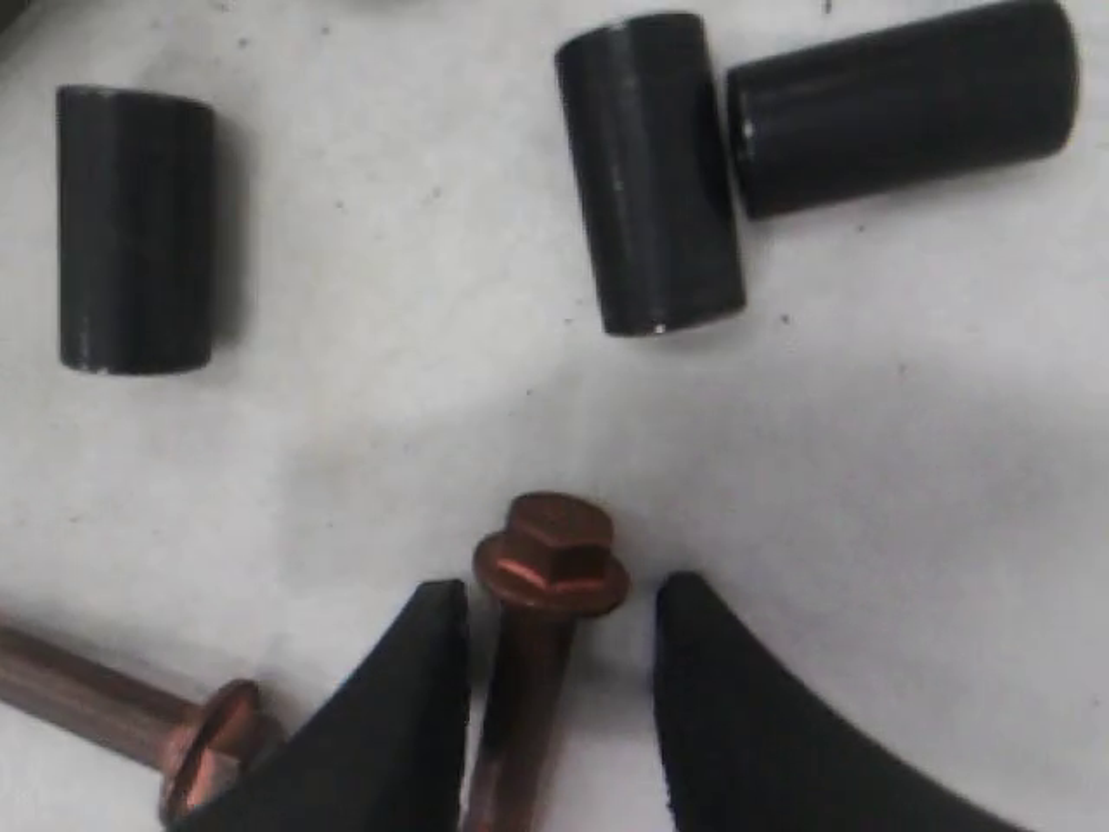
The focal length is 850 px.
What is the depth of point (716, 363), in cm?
10.8
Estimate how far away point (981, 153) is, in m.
0.09
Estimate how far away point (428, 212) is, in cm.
10.8
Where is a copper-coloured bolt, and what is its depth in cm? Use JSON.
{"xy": [529, 692], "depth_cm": 11.0}
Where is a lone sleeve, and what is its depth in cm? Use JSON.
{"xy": [136, 229], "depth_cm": 9.6}
